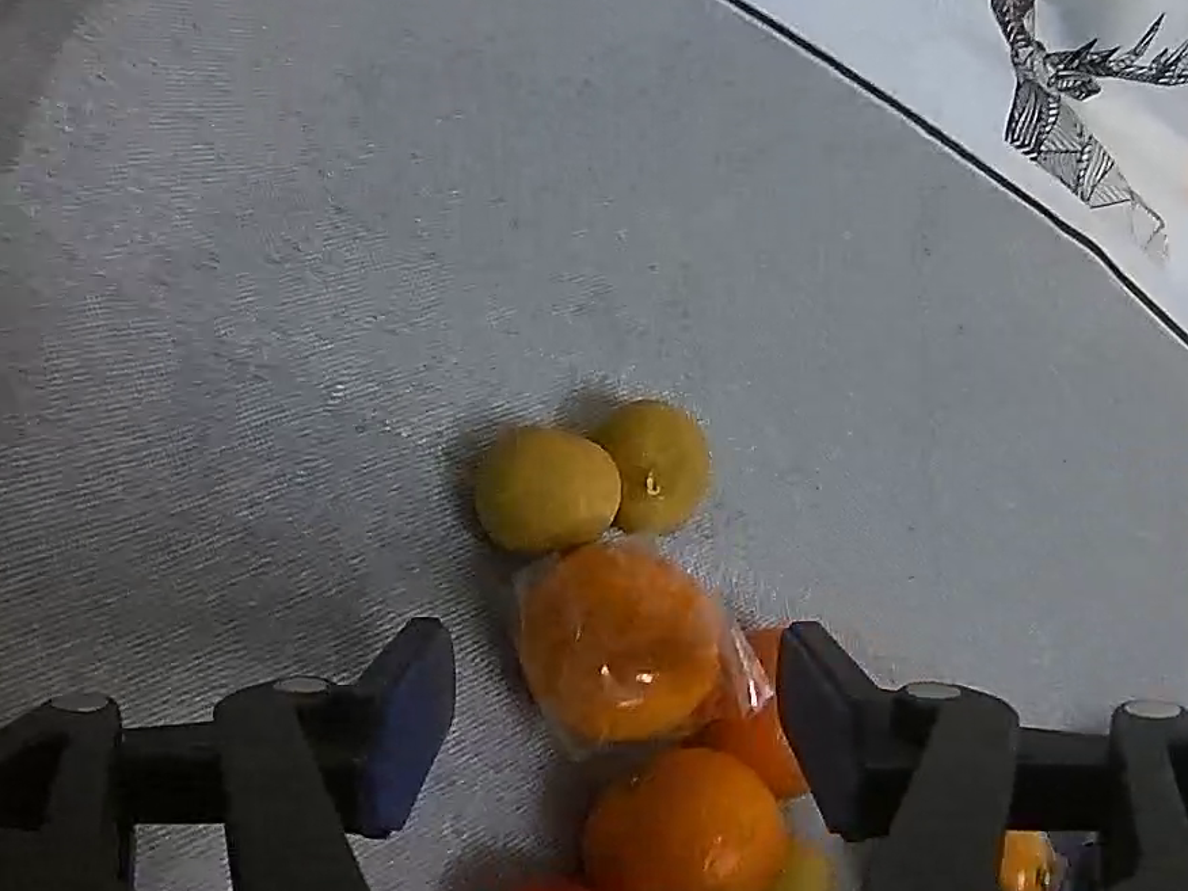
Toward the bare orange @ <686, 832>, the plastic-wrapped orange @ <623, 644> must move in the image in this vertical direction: down.
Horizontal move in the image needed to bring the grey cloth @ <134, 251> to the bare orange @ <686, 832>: right.
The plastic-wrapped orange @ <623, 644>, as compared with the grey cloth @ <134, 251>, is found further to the right in the image.
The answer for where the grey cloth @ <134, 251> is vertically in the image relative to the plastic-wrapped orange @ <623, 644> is up.
